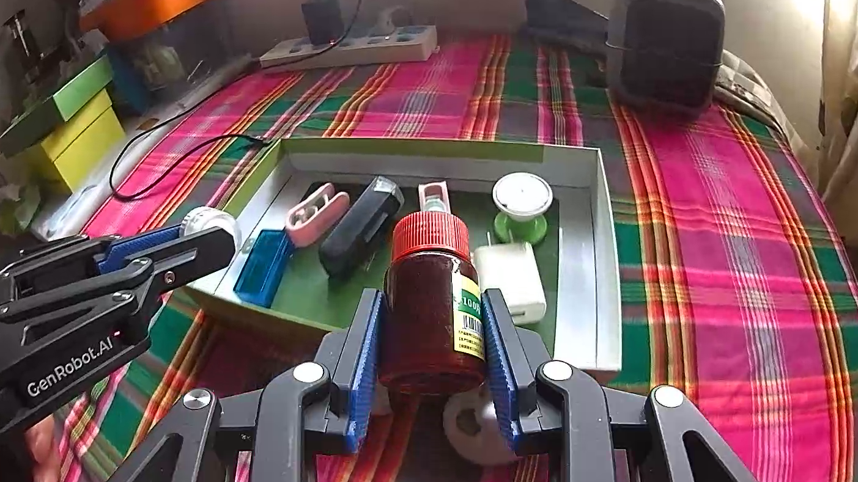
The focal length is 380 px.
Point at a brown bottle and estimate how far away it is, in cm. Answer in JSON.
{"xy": [430, 315], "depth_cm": 10.0}
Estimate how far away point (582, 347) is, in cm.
17.2
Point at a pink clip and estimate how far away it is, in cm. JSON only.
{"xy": [317, 217], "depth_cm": 24.0}
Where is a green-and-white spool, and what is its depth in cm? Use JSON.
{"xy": [522, 203], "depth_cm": 20.5}
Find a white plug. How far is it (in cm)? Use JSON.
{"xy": [513, 278], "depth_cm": 18.5}
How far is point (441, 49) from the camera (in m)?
0.472
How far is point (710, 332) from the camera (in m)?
0.161
